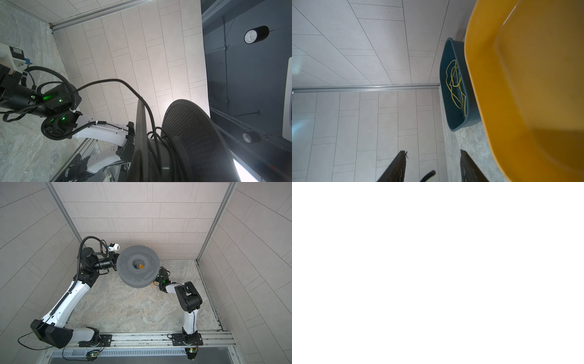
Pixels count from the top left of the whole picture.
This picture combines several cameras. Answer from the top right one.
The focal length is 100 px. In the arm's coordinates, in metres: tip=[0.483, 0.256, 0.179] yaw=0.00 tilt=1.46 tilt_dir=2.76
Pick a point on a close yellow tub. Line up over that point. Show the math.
Close yellow tub: at (529, 94)
Spot straight below the gripper: (565, 144)
Error right in the picture: about -0.040 m
Error up in the picture: about 0.050 m
Picture right, in the arm's axes = (cos(yaw), sin(yaw)) = (cos(0.00), sin(0.00)) = (1.000, 0.000)
Picture up, in the arm's axes = (-sin(yaw), cos(yaw)) = (0.000, 1.000)
Move = error right * picture right + error up * picture up = -0.040 * (1.000, 0.000) + 0.050 * (0.000, 1.000) = (-0.040, 0.050) m
Goal = tip + move = (0.483, 0.256) + (-0.040, 0.050) = (0.443, 0.306) m
Distance to move = sqrt((-0.040)^2 + 0.050^2) = 0.064 m
Already lined up (within 0.02 m)? 0.064 >= 0.02, so no
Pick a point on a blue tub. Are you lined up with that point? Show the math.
Blue tub: at (451, 120)
Spot straight below the gripper: (565, 144)
Error right in the picture: about -0.233 m
Error up in the picture: about -0.041 m (measured in the arm's xy plane; from this camera angle, the point appears above the landing spot)
Picture right, in the arm's axes = (cos(yaw), sin(yaw)) = (cos(0.00), sin(0.00)) = (1.000, 0.000)
Picture up, in the arm's axes = (-sin(yaw), cos(yaw)) = (0.000, 1.000)
Move = error right * picture right + error up * picture up = -0.233 * (1.000, 0.000) + (-0.041) * (0.000, 1.000) = (-0.233, -0.041) m
Goal = tip + move = (0.483, 0.256) + (-0.233, -0.041) = (0.250, 0.215) m
Distance to move = sqrt((-0.233)^2 + (-0.041)^2) = 0.237 m
Lined up (within 0.02 m)? 0.237 >= 0.02, so no
